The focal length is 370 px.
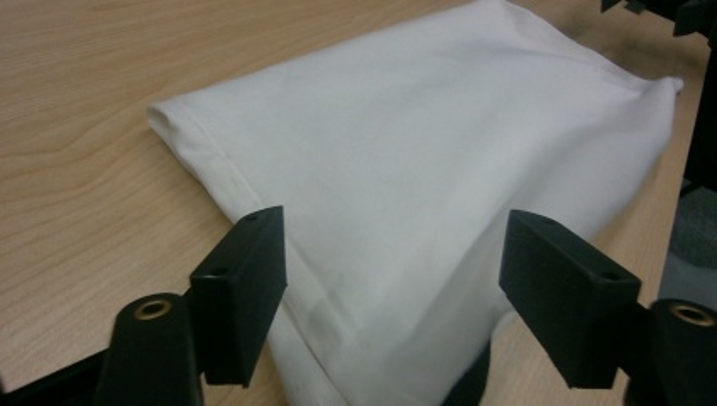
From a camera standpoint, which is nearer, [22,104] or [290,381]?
[290,381]

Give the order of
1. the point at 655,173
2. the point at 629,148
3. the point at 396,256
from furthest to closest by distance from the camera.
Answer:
the point at 655,173 > the point at 629,148 > the point at 396,256

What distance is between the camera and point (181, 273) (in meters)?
0.136

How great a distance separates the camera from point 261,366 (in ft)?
0.400

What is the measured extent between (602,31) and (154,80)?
16.67 inches

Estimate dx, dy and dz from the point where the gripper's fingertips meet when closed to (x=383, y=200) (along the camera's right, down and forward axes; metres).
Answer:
(0.001, -0.009, 0.053)

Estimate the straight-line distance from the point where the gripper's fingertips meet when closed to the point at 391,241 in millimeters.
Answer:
42

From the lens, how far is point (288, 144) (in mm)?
179

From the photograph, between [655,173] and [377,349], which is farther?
[655,173]

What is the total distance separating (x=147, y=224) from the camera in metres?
0.145

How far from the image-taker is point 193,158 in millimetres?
159

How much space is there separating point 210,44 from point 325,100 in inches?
3.80

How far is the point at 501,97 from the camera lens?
0.226 metres

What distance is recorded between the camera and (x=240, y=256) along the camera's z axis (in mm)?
73

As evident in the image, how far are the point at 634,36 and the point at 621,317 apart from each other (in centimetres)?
45.0

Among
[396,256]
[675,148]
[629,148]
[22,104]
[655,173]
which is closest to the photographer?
[396,256]

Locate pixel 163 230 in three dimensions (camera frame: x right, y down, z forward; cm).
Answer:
(-7.8, 1.1, 14.5)

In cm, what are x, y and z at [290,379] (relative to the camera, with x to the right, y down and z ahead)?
(-2.2, 5.7, 11.8)

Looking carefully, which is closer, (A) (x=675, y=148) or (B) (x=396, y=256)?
(B) (x=396, y=256)

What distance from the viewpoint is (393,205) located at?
6.52 inches

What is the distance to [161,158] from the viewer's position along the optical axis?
168mm

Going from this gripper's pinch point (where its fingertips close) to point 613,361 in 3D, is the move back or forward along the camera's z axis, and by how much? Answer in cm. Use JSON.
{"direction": "back", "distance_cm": 4.4}

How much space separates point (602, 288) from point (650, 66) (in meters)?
0.387

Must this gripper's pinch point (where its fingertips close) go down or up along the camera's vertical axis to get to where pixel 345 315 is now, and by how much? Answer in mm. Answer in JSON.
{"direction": "down", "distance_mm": 33}

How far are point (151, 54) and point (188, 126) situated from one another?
0.274 feet

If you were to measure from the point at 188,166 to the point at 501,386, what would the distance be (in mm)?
151

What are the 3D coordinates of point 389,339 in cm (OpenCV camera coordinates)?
(0.9, 4.2, 11.2)
